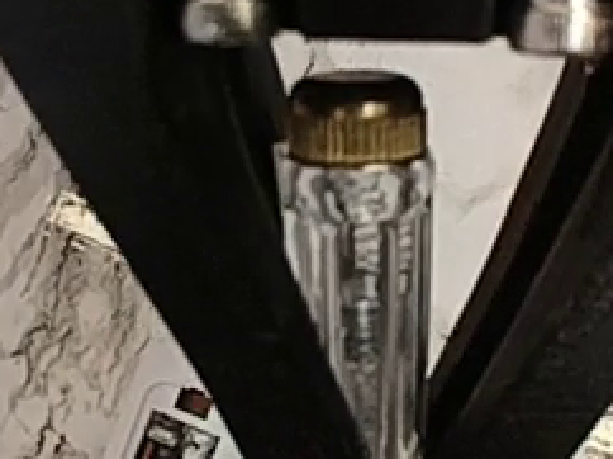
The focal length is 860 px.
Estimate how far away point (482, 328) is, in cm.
8.4
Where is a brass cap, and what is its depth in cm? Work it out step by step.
Pixel: (345, 117)
Edges: (290, 119), (424, 119)
Span in pixels = 424 - 290 = 134 px
Actual span ≈ 1.2 cm
Depth = focal length * actual span / span in pixels = 860 * 1.2 / 134 = 7.7 cm
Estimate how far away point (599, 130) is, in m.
0.078
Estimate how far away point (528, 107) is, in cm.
25.8
